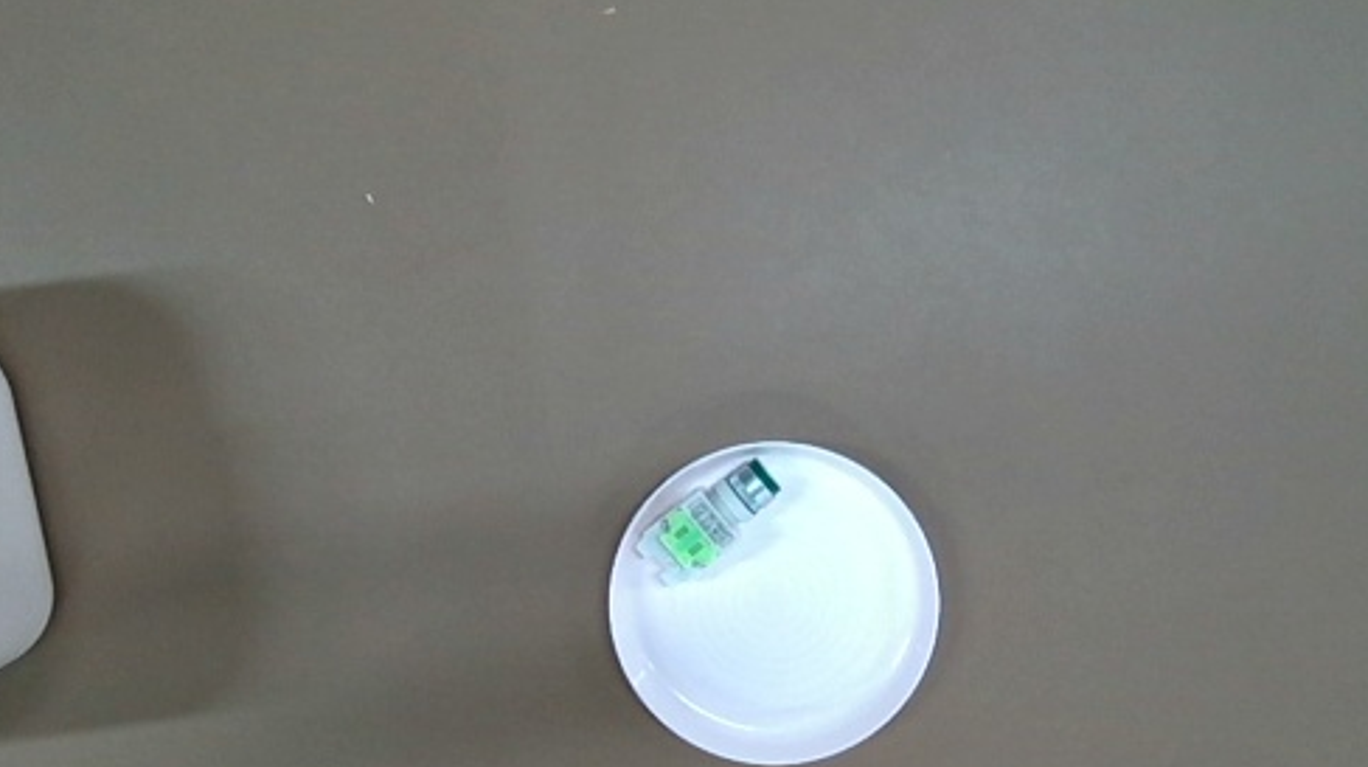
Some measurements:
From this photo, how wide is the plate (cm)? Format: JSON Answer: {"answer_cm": 18.4}
